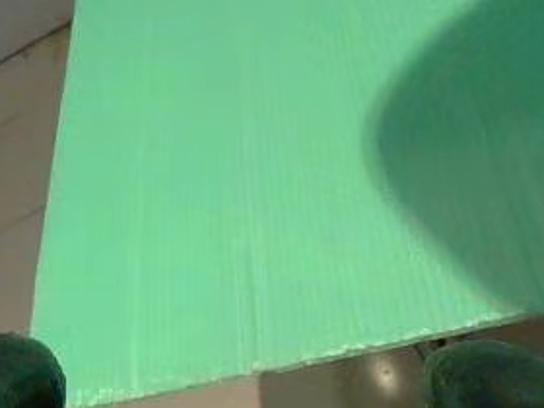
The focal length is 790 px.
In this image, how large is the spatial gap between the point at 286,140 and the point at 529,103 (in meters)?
0.074

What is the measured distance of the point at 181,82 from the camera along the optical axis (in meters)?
0.306

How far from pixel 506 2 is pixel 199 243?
127mm

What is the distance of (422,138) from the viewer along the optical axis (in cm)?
24.6

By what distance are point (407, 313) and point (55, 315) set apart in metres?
0.110

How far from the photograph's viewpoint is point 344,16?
29.8 centimetres

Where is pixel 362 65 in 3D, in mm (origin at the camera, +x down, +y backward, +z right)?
(-46, -277, 29)

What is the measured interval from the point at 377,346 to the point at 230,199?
76mm

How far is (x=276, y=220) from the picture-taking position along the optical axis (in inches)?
9.62

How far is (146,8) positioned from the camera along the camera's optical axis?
13.74 inches

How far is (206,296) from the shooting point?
0.233 meters

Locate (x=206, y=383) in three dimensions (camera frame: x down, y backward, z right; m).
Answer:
(0.050, -0.214, -0.018)

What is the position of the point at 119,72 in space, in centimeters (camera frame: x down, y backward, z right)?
(-5.3, -32.5, -6.3)

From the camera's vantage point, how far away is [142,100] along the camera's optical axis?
0.307 m

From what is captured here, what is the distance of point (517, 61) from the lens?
25.4 cm

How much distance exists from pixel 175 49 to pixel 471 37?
0.379 feet

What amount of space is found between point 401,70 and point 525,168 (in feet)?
0.200

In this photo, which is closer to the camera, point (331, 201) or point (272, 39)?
point (331, 201)

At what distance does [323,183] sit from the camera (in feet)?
0.813
